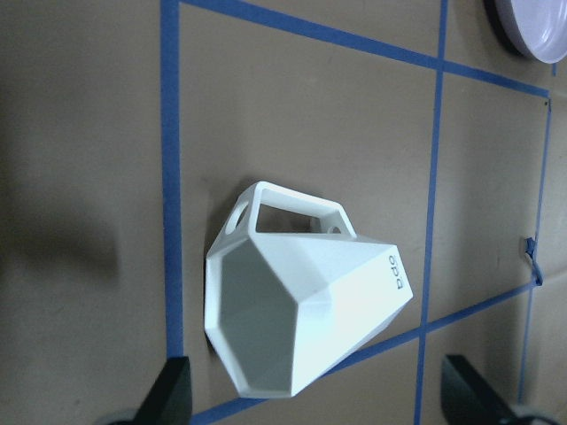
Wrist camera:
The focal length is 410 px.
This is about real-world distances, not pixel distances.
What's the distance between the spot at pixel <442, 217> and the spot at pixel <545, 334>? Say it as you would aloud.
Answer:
Thirty-four centimetres.
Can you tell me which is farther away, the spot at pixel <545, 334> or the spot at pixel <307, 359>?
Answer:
The spot at pixel <545, 334>.
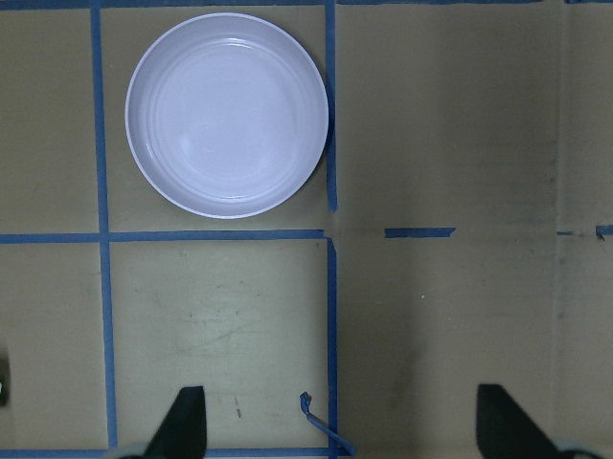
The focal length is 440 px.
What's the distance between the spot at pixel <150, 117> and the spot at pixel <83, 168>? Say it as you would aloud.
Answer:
Nine centimetres.
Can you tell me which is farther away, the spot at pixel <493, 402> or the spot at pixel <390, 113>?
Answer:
The spot at pixel <390, 113>.
